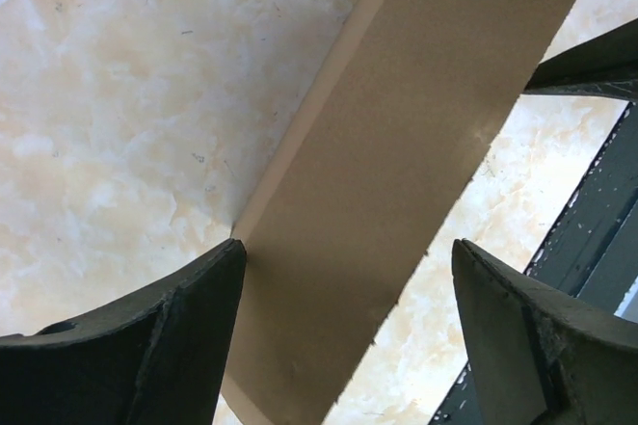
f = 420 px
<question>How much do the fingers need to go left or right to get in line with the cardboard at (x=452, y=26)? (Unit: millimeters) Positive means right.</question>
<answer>35</answer>
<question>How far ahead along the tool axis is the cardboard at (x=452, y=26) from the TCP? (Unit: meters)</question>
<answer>0.049</answer>
